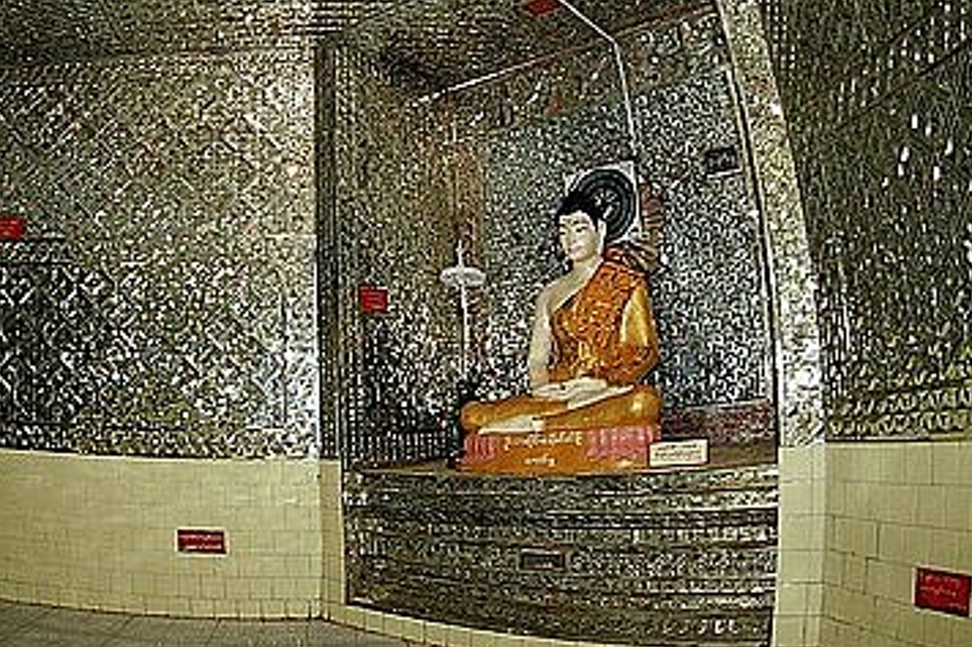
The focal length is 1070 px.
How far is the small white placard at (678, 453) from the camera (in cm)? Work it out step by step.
Edge pixels: (648, 454), (709, 452)
Real size ≈ 23.8 cm
Size in pixels = √((709 − 648)² + (454 − 452)²) = 61 px
Depth = focal length × real size ÷ size in pixels = 1070 × 23.8 ÷ 61 = 417.5 cm
